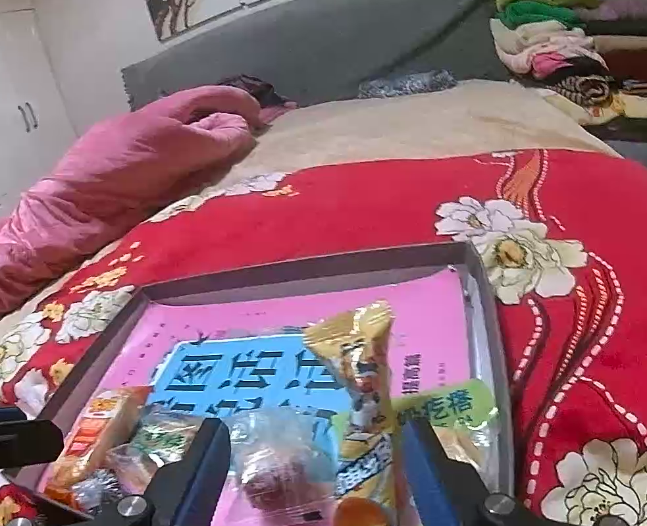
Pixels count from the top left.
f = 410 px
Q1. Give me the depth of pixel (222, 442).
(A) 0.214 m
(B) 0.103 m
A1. (B)

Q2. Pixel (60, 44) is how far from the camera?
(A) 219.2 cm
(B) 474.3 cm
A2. (A)

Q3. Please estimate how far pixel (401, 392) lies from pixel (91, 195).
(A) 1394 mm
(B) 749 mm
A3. (B)

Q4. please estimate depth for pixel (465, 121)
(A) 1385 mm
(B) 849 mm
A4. (B)

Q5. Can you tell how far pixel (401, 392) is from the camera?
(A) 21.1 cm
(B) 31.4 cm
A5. (A)

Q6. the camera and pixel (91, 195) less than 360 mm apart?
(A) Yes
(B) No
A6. (B)

